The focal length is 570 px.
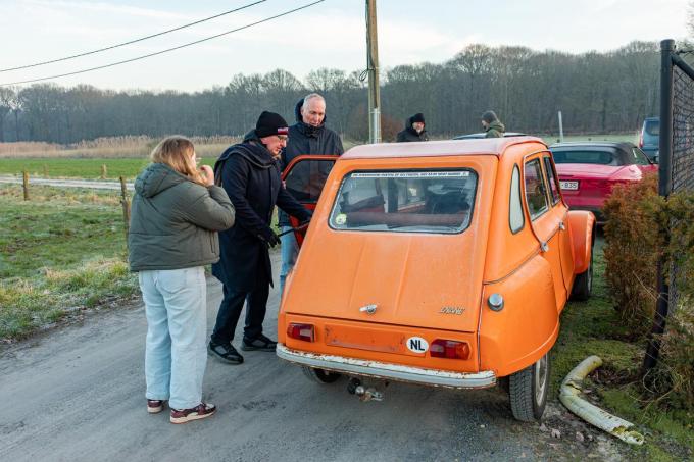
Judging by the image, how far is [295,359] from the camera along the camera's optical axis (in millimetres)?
3580

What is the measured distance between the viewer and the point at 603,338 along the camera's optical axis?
5.02m

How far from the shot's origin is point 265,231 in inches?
180

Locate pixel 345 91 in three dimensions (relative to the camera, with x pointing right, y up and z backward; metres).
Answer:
(-0.17, 15.97, -65.06)

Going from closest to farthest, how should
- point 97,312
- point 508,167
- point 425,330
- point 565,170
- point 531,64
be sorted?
point 425,330, point 508,167, point 97,312, point 565,170, point 531,64

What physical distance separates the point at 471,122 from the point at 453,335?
7048 centimetres

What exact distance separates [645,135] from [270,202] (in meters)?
18.2

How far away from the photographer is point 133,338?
5523mm

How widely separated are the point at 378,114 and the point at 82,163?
1848 inches

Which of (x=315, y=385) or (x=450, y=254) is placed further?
(x=315, y=385)

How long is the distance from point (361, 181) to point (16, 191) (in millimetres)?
24093

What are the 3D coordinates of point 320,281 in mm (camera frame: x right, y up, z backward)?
(-169, -331, -3691)

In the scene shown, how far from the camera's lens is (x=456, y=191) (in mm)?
3770

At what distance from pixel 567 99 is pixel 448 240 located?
2763 inches

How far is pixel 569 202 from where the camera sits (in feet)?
30.3

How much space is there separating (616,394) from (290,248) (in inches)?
117

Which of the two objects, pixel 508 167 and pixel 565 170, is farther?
pixel 565 170

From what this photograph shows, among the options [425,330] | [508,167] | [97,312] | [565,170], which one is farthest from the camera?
[565,170]

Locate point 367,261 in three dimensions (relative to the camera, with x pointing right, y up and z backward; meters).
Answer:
(0.13, -0.20, -3.66)

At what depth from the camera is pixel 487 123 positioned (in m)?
9.61

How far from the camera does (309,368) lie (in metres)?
4.05

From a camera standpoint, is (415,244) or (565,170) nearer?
(415,244)

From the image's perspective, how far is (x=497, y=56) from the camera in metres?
73.8
